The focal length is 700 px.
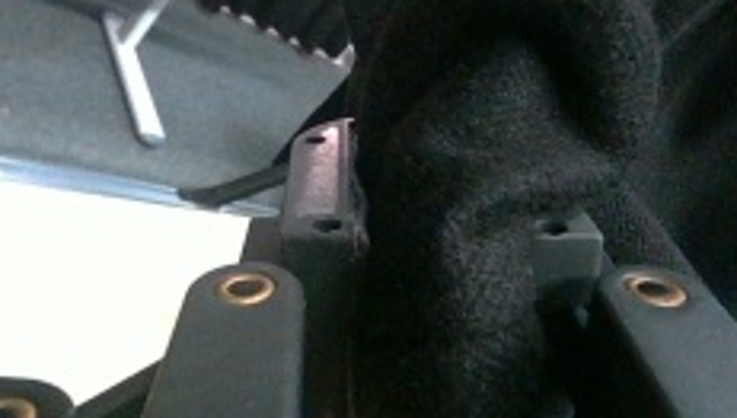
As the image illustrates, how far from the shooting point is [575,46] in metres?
0.080

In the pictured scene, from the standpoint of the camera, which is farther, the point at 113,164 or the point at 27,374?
the point at 113,164

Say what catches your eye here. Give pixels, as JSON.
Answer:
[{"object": "dark knitted fabric", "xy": [690, 49]}]

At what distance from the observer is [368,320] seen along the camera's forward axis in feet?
0.268

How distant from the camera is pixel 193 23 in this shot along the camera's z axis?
224.2 centimetres

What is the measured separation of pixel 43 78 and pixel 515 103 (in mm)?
1659

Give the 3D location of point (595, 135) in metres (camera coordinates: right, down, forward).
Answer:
(0.027, -0.009, 0.084)

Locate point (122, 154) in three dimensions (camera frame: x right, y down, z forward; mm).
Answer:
(-560, -124, 1554)

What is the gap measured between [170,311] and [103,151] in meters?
1.122

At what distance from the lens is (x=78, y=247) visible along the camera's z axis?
0.479 metres

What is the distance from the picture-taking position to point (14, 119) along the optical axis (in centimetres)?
138.3

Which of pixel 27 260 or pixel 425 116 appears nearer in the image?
pixel 425 116

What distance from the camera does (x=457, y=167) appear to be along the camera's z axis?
7.7cm

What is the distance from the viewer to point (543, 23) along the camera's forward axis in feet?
0.264

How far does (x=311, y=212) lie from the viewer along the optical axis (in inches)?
3.45

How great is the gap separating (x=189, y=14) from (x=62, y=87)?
2.700 ft

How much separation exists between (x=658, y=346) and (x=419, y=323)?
0.024m

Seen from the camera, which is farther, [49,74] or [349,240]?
[49,74]
